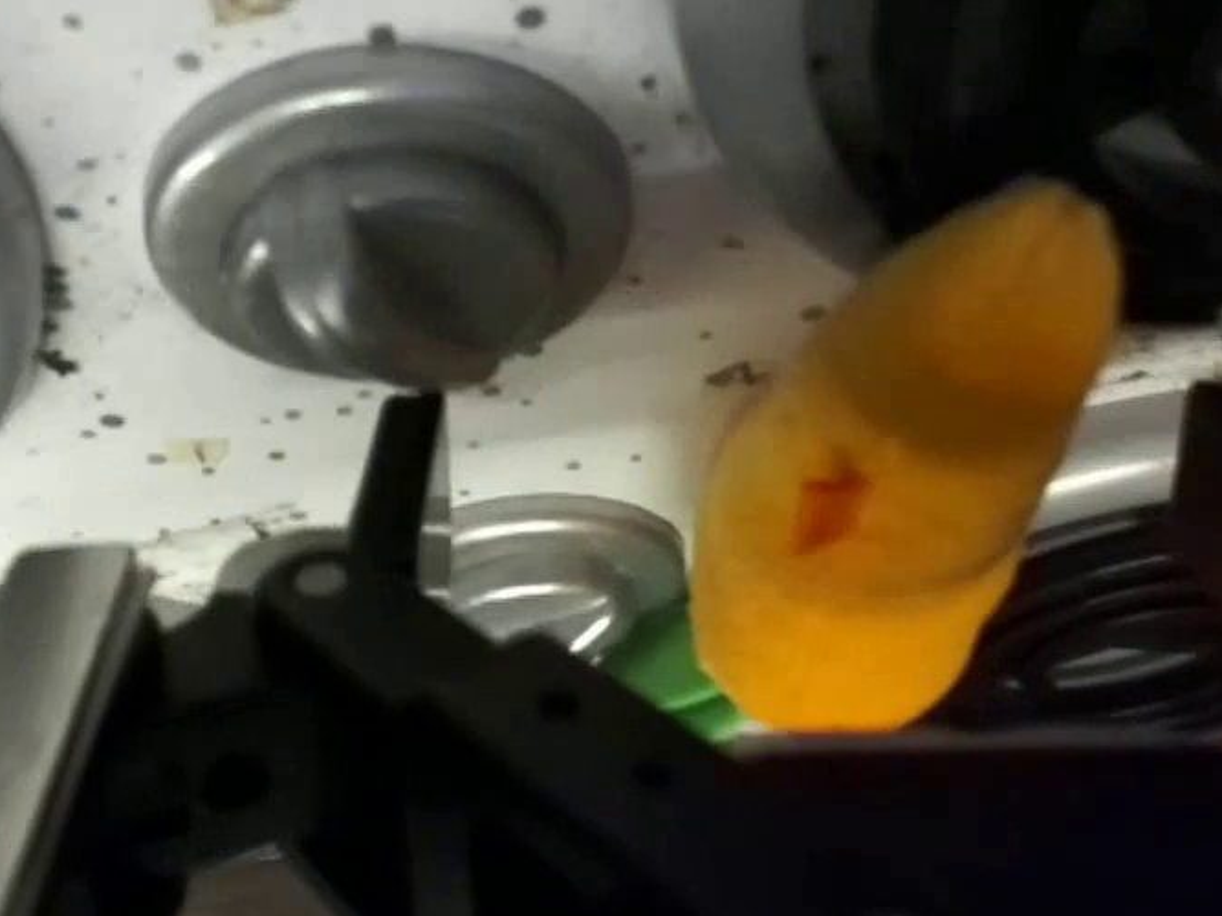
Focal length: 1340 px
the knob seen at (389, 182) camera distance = 13.6 centimeters
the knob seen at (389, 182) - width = 5.1 centimeters
